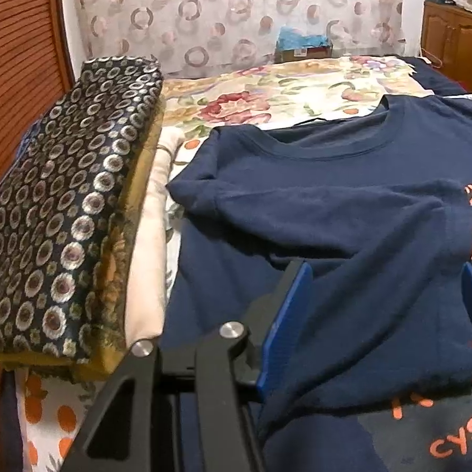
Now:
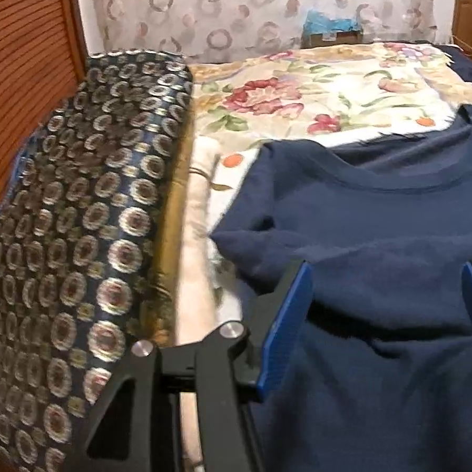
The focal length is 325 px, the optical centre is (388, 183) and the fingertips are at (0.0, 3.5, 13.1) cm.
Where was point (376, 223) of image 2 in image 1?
[294, 180]
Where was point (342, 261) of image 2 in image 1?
[255, 197]
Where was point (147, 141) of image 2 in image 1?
[126, 117]
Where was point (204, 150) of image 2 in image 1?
[169, 134]
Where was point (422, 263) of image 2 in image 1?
[319, 203]
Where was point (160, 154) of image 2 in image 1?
[135, 126]
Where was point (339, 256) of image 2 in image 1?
[253, 194]
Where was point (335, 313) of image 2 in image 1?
[242, 232]
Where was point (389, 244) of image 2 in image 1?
[297, 190]
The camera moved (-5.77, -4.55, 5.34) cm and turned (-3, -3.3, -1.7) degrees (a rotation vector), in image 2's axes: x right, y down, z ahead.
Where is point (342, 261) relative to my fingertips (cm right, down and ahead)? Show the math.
Match in image 1: (255, 197)
Lens distortion: small
Without the rotation = (255, 197) rotated by (3, 3.3, 1.7) degrees = (276, 176)
Disparity in y = 176 - 261 = -85 px
Pixels from centre = 176 - 183 = -7 px
Depth = (focal length * move down - pixels from centre * move ahead) / disparity = (325 * (-4.55) - (-7) * 5.34) / (-85) = (-1478.75 - (-37.38)) / (-85) = -1441.37 / (-85) = 17.0 cm
Right of the camera ~ -2.5 cm
Down from the camera ~ 4.2 cm
From the fingertips = (right, down, depth) - fingertips = (-2.5, 4.2, 17.0) - (0.0, 3.5, 13.1) = (-2.5, 0.7, 3.9) cm
Between the fingers? no
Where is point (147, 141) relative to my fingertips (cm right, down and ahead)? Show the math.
Match in image 1: (126, 117)
Lens distortion: too large to triangulate
Depth by eye ~ 14.7 cm
Right of the camera ~ -13.8 cm
Down from the camera ~ -2.4 cm
From the fingertips = (right, down, depth) - fingertips = (-13.8, -2.4, 14.7) - (0.0, 3.5, 13.1) = (-13.8, -5.9, 1.6) cm
Between the fingers? no
